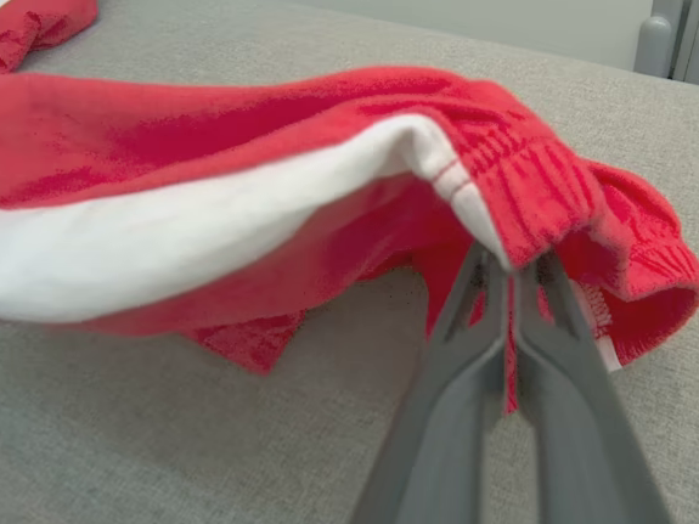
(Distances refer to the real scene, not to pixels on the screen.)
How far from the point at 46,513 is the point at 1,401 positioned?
2.33 inches

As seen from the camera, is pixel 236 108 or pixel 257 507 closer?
pixel 236 108

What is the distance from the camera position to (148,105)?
148 millimetres

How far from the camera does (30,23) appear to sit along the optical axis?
1.533 feet

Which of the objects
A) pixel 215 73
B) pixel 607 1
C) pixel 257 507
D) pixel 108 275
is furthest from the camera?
pixel 607 1

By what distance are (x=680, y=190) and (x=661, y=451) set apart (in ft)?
0.48

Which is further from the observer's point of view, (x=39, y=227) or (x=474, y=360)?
(x=39, y=227)

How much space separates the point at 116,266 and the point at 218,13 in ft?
1.43

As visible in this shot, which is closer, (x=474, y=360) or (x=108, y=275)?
(x=474, y=360)

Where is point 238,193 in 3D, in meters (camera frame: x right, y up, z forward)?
(-0.018, 0.012, 0.109)

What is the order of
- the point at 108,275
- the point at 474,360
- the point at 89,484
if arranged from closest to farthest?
1. the point at 474,360
2. the point at 108,275
3. the point at 89,484

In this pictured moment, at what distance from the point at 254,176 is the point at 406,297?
0.17 m

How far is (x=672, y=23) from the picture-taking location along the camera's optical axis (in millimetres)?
648

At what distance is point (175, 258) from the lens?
0.12m

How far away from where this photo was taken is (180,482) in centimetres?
24.7

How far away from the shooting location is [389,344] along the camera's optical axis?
0.26m

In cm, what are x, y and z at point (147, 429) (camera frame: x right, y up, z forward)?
(-7.6, -6.5, 26.3)

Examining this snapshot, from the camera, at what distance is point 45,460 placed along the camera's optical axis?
0.873ft

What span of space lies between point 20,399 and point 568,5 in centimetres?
70.3

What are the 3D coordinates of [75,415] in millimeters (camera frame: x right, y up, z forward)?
(-106, -60, 275)

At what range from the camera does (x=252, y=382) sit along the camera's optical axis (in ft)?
0.87

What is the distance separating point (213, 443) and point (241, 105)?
0.16m

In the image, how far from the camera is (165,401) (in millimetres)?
268
